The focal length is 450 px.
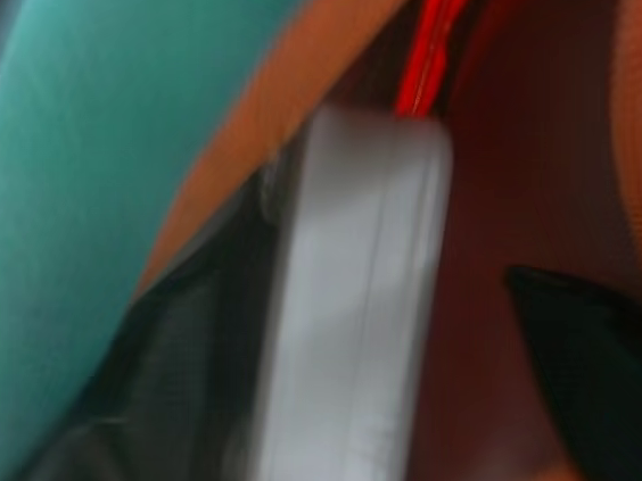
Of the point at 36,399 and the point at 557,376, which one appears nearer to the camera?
the point at 36,399

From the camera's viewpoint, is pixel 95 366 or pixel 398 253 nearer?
pixel 95 366

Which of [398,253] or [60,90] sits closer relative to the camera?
[60,90]

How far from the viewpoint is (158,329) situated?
0.200ft

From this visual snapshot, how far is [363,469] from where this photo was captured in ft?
0.29

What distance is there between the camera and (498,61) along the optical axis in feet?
0.38

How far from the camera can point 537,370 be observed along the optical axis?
8.5 cm

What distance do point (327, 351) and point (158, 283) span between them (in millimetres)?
38

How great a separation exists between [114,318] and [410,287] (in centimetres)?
5.7

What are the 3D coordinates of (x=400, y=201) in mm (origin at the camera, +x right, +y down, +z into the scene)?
(16, -8, 93)

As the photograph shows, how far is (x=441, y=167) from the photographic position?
3.70 inches

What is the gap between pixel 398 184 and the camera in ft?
0.30

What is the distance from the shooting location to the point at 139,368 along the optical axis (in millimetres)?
56

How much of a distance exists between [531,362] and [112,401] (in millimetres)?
75

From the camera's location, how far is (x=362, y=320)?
9.2 centimetres

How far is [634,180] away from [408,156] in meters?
0.04

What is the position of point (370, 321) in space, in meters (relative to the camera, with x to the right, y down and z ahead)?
(0.010, 0.017, 0.092)

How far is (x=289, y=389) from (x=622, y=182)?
6.7 centimetres

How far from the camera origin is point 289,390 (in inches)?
3.44

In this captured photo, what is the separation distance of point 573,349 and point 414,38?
0.261 ft

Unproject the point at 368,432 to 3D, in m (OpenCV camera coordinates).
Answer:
(0.009, 0.038, 0.088)
